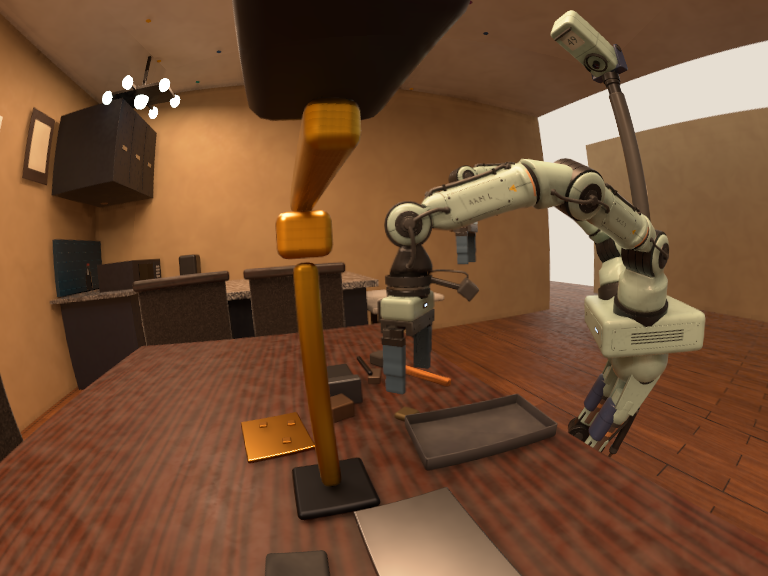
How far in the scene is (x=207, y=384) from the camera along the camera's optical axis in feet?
2.454

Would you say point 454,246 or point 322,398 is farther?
point 454,246

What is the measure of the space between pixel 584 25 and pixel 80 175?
3478mm

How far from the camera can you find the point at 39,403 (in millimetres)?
1424

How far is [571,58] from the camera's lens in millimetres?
2477

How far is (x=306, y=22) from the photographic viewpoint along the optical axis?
84 millimetres

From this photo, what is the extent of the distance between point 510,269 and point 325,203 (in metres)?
2.724

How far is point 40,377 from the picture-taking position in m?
1.515

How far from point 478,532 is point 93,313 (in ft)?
10.535

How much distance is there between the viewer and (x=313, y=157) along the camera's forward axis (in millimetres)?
139

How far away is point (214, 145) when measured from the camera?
3039 millimetres

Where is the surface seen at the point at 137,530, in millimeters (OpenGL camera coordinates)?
(-320, -315, -243)

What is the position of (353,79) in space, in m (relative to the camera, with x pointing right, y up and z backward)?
(-0.015, 0.101, -0.132)

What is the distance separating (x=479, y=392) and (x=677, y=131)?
20.511 feet

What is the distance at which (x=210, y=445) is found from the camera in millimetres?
476

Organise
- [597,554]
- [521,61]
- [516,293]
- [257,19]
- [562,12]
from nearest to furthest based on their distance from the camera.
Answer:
[257,19]
[597,554]
[562,12]
[521,61]
[516,293]

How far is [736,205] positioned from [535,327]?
4.044 meters

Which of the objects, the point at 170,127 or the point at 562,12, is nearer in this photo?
the point at 562,12

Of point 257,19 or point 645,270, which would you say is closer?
point 257,19

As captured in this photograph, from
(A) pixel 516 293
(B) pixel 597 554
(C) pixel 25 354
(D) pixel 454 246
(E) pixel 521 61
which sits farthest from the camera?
(A) pixel 516 293

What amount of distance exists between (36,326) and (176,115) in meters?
2.714

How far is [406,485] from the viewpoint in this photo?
393 millimetres

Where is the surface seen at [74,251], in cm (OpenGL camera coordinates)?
(-312.6, 36.9, -216.4)
